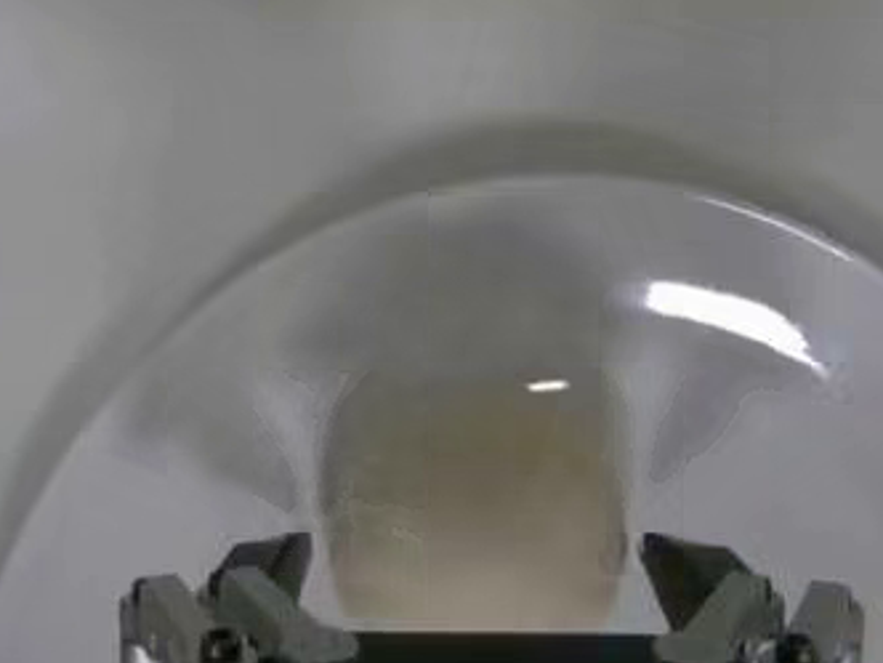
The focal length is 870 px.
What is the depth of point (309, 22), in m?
0.257
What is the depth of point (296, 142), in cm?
25.5
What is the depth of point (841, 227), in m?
0.267
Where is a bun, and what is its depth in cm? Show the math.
Pixel: (469, 493)
Opposite edges: (320, 499), (626, 499)
Size in the image = 626 − 320 = 306 px
True size ≈ 8.8 cm
Depth = focal length × true size ÷ size in the image = 870 × 8.8 ÷ 306 = 25.0 cm
